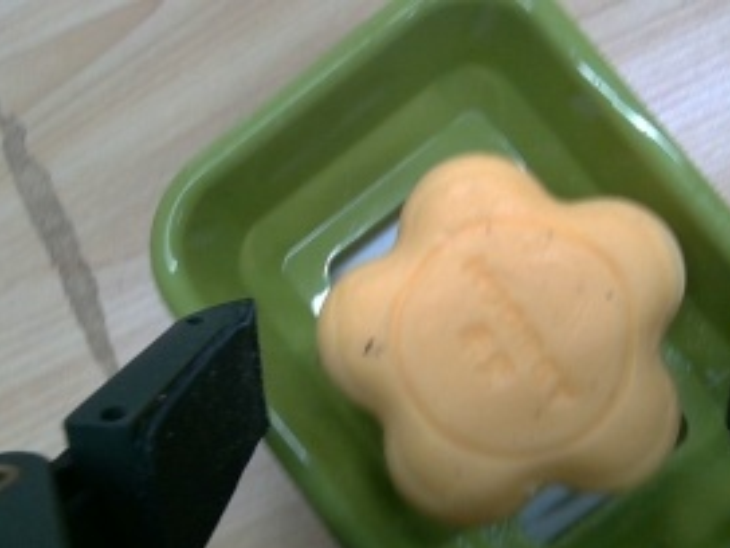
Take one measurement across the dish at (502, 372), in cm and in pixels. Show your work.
Actual span ≈ 9.1 cm
Edge pixels: (317, 512), (723, 207)
Apparent span = sqrt((723 - 317)^2 + (512 - 207)^2) = 508 px
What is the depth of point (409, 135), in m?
0.13
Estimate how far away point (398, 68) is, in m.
0.12
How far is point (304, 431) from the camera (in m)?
0.11
